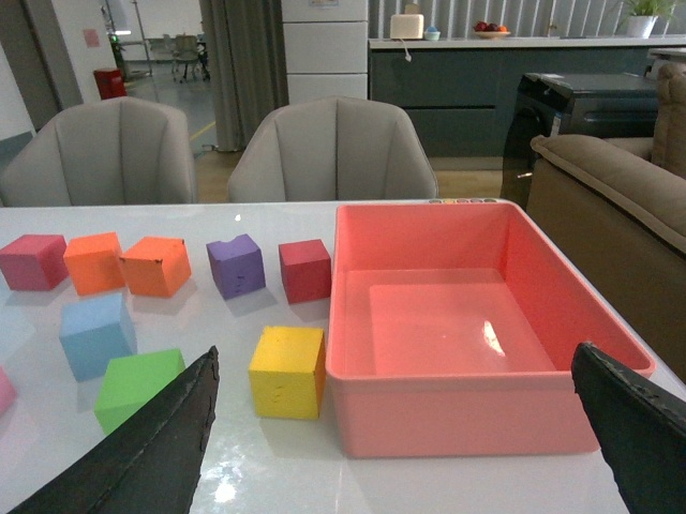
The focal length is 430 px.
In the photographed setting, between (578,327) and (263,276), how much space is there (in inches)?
15.23

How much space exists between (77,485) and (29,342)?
1.858ft

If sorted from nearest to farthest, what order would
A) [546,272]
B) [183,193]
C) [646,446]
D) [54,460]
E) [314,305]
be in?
[646,446], [54,460], [546,272], [314,305], [183,193]

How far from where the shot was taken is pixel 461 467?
1.176 ft

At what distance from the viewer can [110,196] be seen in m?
1.113

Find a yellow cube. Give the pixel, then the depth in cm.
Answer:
(287, 369), 37.2 cm

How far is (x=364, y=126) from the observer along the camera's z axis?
1.025 metres

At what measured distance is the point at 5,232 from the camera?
2.582 feet

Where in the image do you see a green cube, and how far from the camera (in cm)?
(137, 386), 35.8 cm

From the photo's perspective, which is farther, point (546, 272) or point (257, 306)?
point (257, 306)

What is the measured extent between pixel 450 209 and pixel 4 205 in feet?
3.554

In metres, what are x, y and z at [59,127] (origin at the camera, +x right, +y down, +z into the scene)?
(-0.706, -0.334, 1.049)

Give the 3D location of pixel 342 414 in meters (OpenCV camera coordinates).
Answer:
(-0.001, 0.120, 0.335)

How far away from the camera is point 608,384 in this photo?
8.6 centimetres

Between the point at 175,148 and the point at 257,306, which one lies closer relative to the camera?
the point at 257,306

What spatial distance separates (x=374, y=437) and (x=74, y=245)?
0.497 metres

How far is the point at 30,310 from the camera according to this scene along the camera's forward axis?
56.8 centimetres

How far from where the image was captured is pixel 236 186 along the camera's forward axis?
961 millimetres

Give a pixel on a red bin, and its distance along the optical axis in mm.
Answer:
(461, 413), 328 mm

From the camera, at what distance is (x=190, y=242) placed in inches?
28.73
